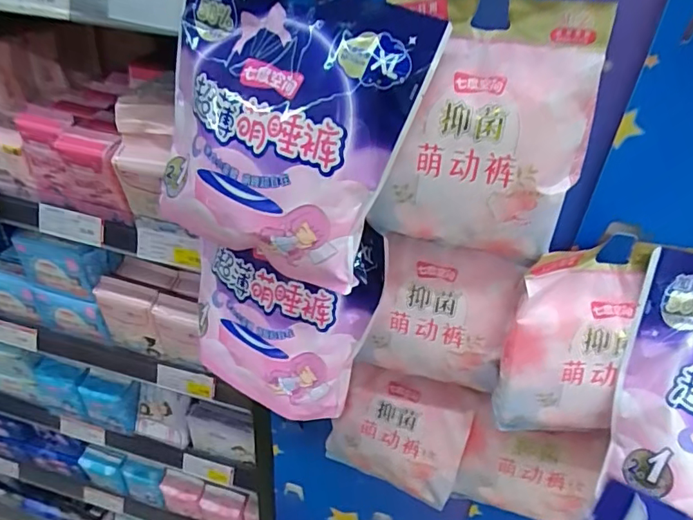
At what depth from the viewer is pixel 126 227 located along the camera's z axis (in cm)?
64.9

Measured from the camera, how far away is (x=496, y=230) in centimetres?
40.3

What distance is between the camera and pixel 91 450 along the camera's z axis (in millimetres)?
1033

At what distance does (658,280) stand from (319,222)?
0.946 ft

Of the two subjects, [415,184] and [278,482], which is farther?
[278,482]

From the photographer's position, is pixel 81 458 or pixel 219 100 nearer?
pixel 219 100

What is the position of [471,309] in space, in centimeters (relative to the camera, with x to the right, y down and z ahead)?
(11.6, 4.6, 47.3)

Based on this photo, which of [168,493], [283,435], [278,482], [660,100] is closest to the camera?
[660,100]

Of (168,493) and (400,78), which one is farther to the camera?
(168,493)

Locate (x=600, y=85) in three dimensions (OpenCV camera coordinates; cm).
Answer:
(18.0, -12.4, 35.7)

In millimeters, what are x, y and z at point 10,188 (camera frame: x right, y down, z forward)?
(-434, -93, 651)

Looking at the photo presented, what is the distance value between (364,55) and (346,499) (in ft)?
2.188

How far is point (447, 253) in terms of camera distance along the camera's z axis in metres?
0.465

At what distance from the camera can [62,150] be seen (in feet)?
1.850

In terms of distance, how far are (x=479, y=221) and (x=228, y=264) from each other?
0.274 m

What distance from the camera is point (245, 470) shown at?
0.891m

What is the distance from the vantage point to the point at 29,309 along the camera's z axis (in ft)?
2.612

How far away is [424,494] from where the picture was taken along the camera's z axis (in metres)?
0.600

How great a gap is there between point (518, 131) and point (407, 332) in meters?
0.227

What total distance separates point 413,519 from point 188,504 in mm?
500

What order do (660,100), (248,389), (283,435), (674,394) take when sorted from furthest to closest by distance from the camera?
1. (283,435)
2. (248,389)
3. (674,394)
4. (660,100)

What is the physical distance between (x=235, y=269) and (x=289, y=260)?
12.3 centimetres

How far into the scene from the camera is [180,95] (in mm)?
482
